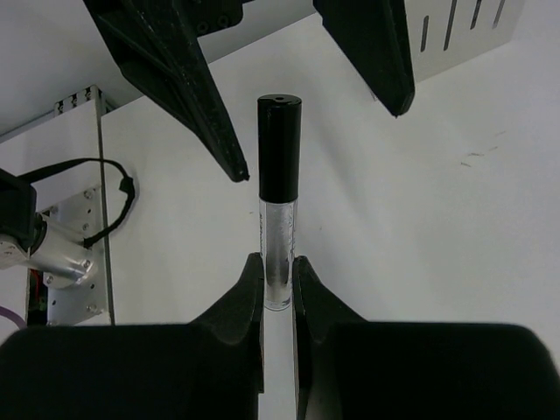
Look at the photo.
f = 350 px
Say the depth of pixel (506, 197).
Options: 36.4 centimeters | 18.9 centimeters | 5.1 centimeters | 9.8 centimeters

36.4 centimeters

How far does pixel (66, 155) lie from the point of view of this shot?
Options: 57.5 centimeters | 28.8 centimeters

57.5 centimeters

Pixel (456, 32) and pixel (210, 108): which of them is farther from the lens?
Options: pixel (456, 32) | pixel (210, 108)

pixel (456, 32)

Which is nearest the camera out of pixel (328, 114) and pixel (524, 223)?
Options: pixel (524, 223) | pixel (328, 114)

pixel (524, 223)

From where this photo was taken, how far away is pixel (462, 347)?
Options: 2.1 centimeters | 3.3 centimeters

3.3 centimeters

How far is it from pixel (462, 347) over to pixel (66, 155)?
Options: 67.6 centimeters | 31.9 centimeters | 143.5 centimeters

67.6 centimeters

